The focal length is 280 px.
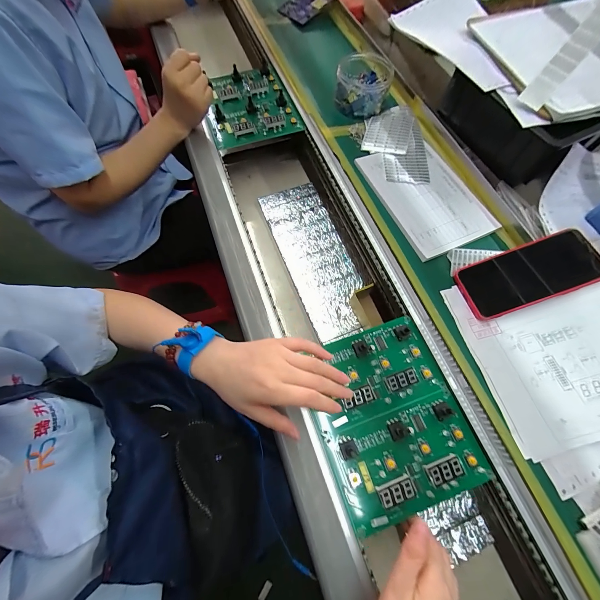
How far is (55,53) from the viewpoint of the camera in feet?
1.197

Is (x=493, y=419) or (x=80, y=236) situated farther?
(x=80, y=236)

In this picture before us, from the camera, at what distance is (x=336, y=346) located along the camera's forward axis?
0.365m

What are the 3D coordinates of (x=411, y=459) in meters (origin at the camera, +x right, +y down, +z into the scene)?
(0.125, 0.180, 0.314)

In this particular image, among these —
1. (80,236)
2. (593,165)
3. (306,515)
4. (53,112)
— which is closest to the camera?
(306,515)

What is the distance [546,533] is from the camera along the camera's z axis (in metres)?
0.283

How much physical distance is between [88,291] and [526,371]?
1.803 feet

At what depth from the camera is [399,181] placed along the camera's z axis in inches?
17.56

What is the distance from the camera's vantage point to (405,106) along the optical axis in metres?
0.493

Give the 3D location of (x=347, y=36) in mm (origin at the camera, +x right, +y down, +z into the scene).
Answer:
(103, -572, 597)

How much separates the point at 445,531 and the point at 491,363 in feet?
0.767

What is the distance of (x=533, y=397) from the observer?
331mm

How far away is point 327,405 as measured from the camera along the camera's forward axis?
10.50 inches

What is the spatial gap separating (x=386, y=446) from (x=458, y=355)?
138 millimetres

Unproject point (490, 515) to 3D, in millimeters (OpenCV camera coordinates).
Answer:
(254, 288, 372)

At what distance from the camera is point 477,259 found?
38.8 centimetres

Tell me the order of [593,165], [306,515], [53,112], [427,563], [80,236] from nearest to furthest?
[427,563]
[306,515]
[53,112]
[593,165]
[80,236]

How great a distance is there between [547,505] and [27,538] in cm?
44.0

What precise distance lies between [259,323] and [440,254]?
274 millimetres

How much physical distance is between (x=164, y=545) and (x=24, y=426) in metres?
0.158

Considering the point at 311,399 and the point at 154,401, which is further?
the point at 154,401

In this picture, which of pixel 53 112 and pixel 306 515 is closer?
pixel 306 515

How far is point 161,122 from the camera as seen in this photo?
1.457ft
